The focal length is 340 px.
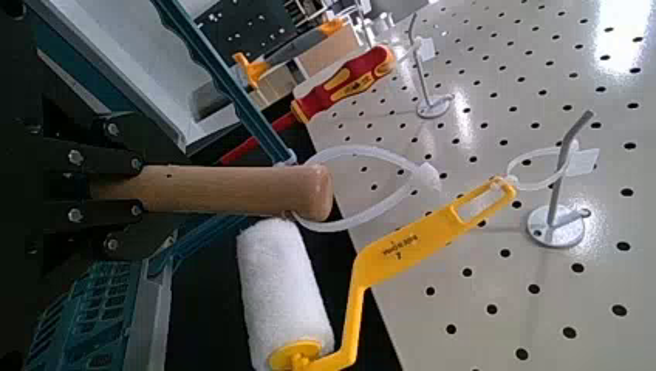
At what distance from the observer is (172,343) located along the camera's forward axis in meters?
0.33

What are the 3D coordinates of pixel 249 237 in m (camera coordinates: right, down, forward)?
(-0.047, 0.029, 0.198)

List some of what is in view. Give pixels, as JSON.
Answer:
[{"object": "wooden handle", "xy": [217, 189]}]

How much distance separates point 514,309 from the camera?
208 millimetres

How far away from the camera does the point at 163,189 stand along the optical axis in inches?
4.21

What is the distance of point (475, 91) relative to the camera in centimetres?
33.7

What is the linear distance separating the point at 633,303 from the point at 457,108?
0.697 feet

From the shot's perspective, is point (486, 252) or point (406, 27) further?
point (406, 27)

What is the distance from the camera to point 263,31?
4.33m

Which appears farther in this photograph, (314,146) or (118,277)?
(314,146)

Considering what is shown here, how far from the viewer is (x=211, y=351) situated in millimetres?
309

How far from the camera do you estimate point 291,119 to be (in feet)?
1.02

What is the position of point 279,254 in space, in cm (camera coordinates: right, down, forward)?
(-2.8, 3.7, 18.7)

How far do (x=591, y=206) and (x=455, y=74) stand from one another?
0.20 metres

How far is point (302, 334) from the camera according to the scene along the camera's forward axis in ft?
0.52

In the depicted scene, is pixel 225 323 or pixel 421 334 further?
pixel 225 323

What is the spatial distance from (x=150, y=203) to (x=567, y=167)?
0.627 ft

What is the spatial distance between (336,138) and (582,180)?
0.788 ft
